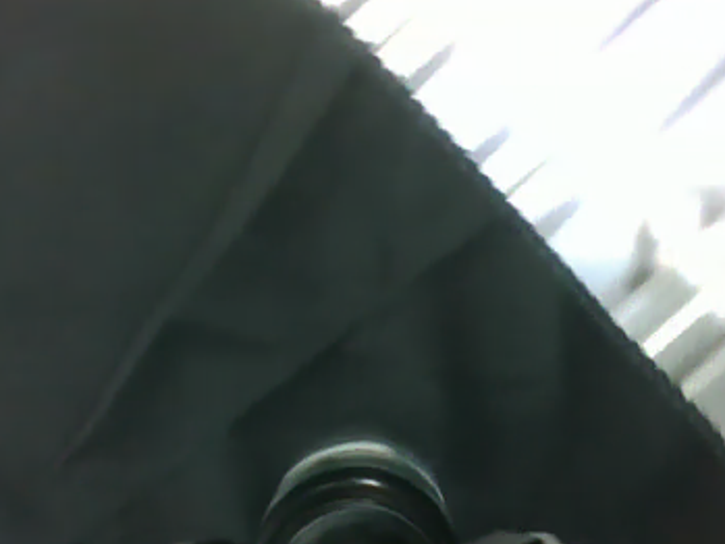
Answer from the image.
**How far from the camera would you say point (588, 432) is? Use a full sentence.**
The image puts point (588, 432) at a depth of 378 mm.

**how far away is point (435, 300) from the camera in this shot
Use a full sentence.**
Relative to the camera, point (435, 300) sits at a depth of 380 mm.

**Tell me how far it is between point (422, 65) and point (699, 422). Use a full sentence.**
Measured in 3D, the distance from point (422, 65) to point (699, 422) is 183 mm.

**Depth of point (520, 501) from the viewer? Use a full sentence.**
The camera sees point (520, 501) at a depth of 378 mm.

**Need depth of point (422, 65) from the camera. Use a full sentence.**
Looking through the camera, point (422, 65) is about 384 mm away.

**Camera distance of point (316, 162)? Use a full sentence.**
The image puts point (316, 162) at a depth of 382 mm.

